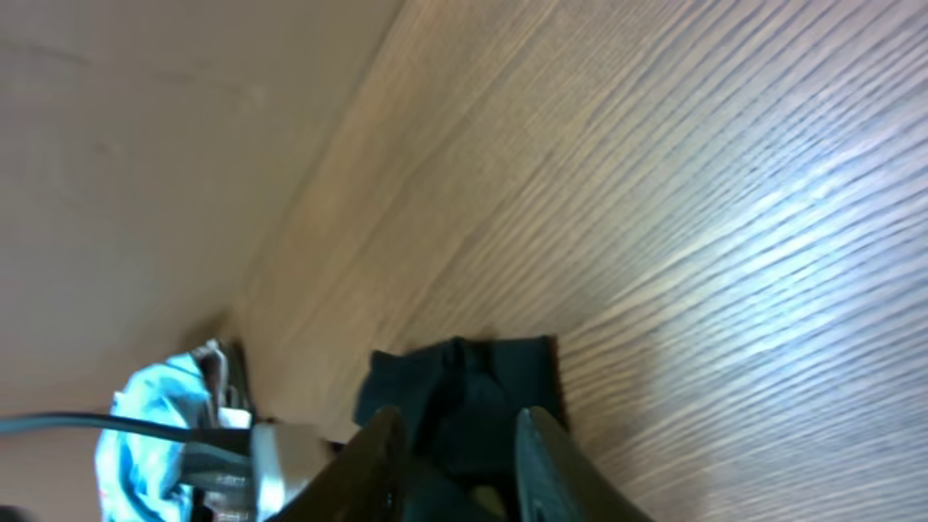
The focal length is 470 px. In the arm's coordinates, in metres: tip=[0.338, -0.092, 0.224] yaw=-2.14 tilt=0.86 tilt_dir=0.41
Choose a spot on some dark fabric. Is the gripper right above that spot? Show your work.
Dark fabric: pixel (461, 384)
Spot straight below the gripper: (752, 324)
Error right in the image ≈ -0.207 m
Error up in the image ≈ -0.067 m
Image right, in the arm's axes = (cos(yaw), sin(yaw)) = (cos(-2.14), sin(-2.14)) = (-0.539, -0.842)
Image up, in the arm's axes = (-sin(yaw), cos(yaw)) = (0.842, -0.539)
Move = error right * image right + error up * image up = -0.207 * (-0.539, -0.842) + (-0.067) * (0.842, -0.539) = (0.055, 0.210) m
Target = tip + move = (0.338, -0.092) + (0.055, 0.210) = (0.393, 0.118) m
Length of the move = sqrt(0.055^2 + 0.210^2) = 0.217 m
Lined up (within 0.02 m)? 0.217 >= 0.02, so no
